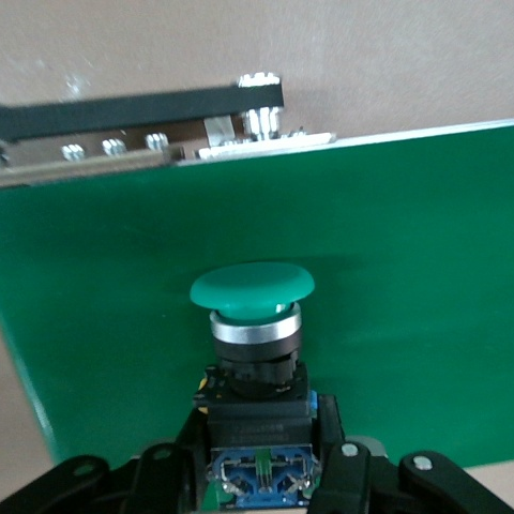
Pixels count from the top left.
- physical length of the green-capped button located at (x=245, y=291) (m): 0.039
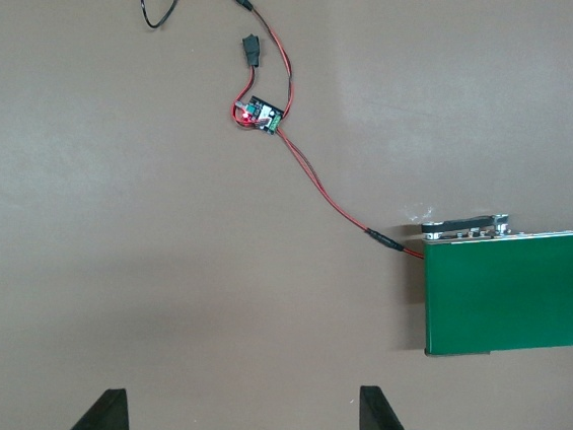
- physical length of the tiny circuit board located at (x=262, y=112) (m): 0.051
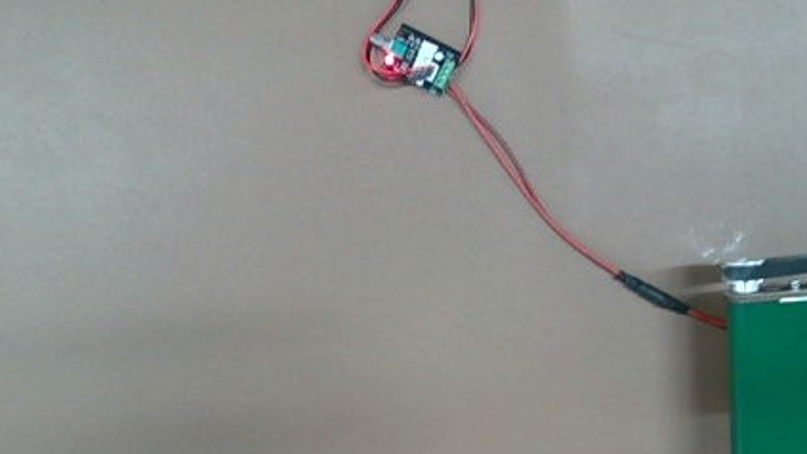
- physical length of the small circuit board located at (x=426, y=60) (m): 0.052
